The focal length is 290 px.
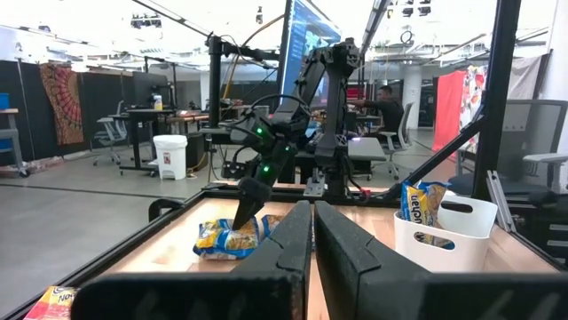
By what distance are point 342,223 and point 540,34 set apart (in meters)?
4.902

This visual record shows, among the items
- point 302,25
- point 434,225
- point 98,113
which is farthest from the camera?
point 98,113

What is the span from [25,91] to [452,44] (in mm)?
6855

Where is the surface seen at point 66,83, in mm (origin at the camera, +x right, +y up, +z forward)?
(-3884, 1404, 5014)

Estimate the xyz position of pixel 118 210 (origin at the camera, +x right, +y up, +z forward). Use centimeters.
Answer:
(-179.1, -50.4, 304.5)

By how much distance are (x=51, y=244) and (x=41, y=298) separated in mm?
2639

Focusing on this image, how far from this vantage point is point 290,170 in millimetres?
1184

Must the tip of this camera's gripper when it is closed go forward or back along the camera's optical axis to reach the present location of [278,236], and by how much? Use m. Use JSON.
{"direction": "back", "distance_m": 0.034}

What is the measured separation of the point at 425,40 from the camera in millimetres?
4729

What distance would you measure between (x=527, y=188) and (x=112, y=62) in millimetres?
6177

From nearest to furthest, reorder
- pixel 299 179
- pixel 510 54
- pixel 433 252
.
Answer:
pixel 433 252
pixel 510 54
pixel 299 179

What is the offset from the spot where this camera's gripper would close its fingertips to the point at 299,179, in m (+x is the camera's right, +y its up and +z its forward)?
(0.045, -0.049, 1.105)

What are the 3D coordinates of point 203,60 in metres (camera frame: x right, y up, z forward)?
(-1.492, 1.851, 5.164)

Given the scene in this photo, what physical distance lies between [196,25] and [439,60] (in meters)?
4.157

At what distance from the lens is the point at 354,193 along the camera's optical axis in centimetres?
79.8

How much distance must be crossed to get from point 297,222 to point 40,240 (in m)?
3.195

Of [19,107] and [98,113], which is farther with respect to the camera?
[98,113]

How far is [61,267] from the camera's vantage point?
2.036m

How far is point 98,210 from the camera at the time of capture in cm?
304.2

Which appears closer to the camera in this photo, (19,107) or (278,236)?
(278,236)

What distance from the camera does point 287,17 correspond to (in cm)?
97.8

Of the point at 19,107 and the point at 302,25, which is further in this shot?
the point at 19,107

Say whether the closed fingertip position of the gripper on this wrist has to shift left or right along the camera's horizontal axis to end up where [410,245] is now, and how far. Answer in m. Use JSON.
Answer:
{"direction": "right", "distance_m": 0.188}

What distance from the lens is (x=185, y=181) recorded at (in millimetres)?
4034

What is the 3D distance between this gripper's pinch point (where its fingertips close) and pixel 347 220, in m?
0.025

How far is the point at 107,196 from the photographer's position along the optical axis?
3.472m

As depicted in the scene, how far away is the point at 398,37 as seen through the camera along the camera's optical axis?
4740mm
